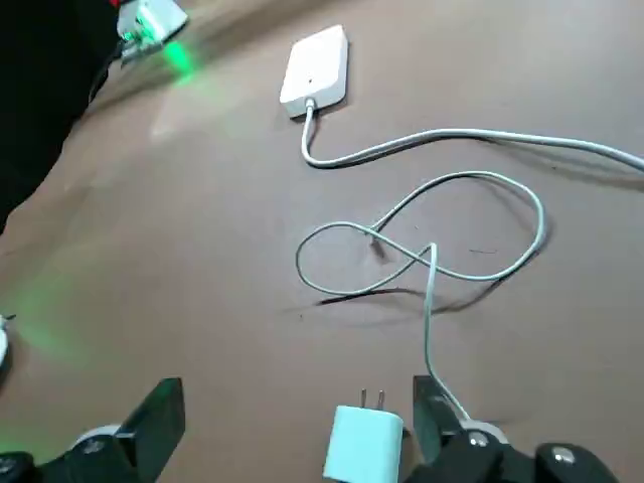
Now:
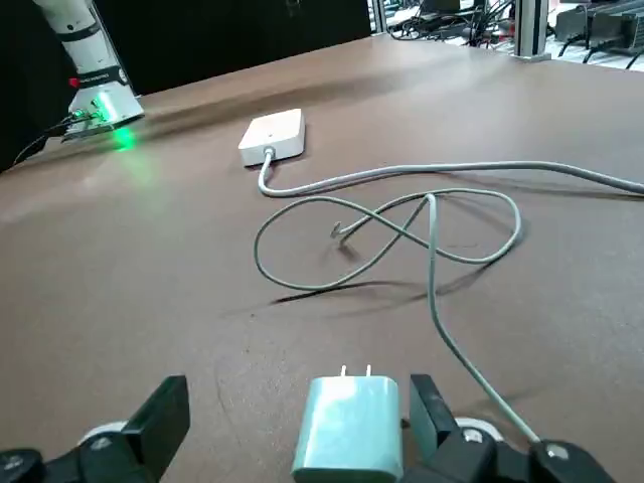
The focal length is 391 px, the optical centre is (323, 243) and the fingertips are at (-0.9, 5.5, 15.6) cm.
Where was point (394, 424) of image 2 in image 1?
[395, 455]
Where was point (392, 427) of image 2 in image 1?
[393, 458]
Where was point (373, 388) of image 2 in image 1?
[381, 424]
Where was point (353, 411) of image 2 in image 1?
[365, 441]
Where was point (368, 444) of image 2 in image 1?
[375, 469]
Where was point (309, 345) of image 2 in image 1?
[340, 356]
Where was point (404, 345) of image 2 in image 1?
[416, 364]
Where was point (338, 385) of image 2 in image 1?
[355, 415]
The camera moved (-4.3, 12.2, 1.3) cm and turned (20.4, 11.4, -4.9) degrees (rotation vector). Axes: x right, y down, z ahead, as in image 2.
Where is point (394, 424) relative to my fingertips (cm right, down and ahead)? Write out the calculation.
Same point in image 1: (395, 455)
Lens distortion: small
Corrected for the turn = (395, 455) rotated by (-20.4, -11.4, 4.9) degrees = (295, 689)
Shift in y = 689 - 424 = 265 px
Pixels from centre = 689 - 243 = 446 px
Depth = (focal length * move down - pixels from centre * move ahead) / shift = (391 * 12.2 - 446 * 1.3) / 265 = (4770.2 - 579.8) / 265 = 4190.4 / 265 = 15.8 cm
Right of the camera = (x - centre x) * depth / focal length = (394 - 323) * 15.8 / 391 = 2.9 cm
Down from the camera = (y - centre y) * depth / focal length = (424 - 243) * 15.8 / 391 = 7.3 cm
Offset = (right, down, depth) - fingertips = (2.9, 7.3, 15.8) - (-0.9, 5.5, 15.6) = (3.8, 1.8, 0.2) cm
Would closing now pinch that exact spot? no
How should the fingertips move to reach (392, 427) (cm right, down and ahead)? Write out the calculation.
Same point in image 1: (393, 458)
Lens distortion: small
Corrected for the turn = (393, 458) rotated by (-20.4, -11.4, 4.9) degrees = (292, 695)
Shift in y = 695 - 427 = 268 px
Pixels from centre = 695 - 243 = 452 px
Depth = (focal length * move down - pixels from centre * move ahead) / shift = (391 * 12.2 - 452 * 1.3) / 268 = (4770.2 - 587.6) / 268 = 4182.6 / 268 = 15.6 cm
Right of the camera = (x - centre x) * depth / focal length = (392 - 323) * 15.6 / 391 = 2.8 cm
Down from the camera = (y - centre y) * depth / focal length = (427 - 243) * 15.6 / 391 = 7.3 cm
Offset = (right, down, depth) - fingertips = (2.8, 7.3, 15.6) - (-0.9, 5.5, 15.6) = (3.7, 1.8, 0.0) cm
Would closing now pinch that exact spot? no
